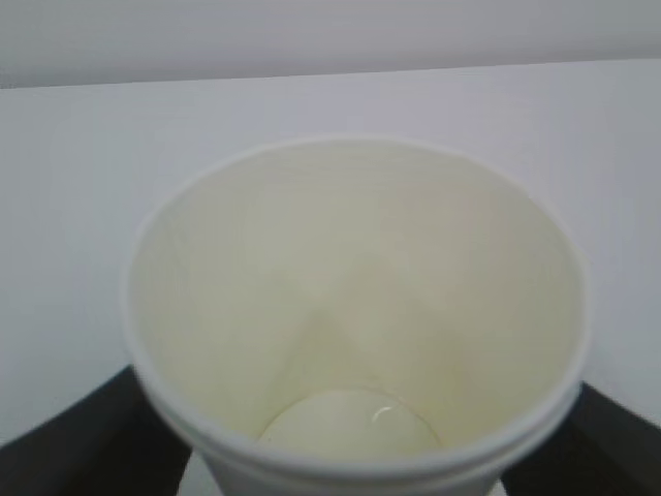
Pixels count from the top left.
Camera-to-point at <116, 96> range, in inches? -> 13.1 inches
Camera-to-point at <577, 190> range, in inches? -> 9.5 inches
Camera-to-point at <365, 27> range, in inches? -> 14.6 inches
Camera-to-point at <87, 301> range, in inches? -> 7.5 inches
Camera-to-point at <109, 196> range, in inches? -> 9.6 inches
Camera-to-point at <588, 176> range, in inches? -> 9.9 inches
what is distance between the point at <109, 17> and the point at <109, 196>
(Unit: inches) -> 6.9 inches
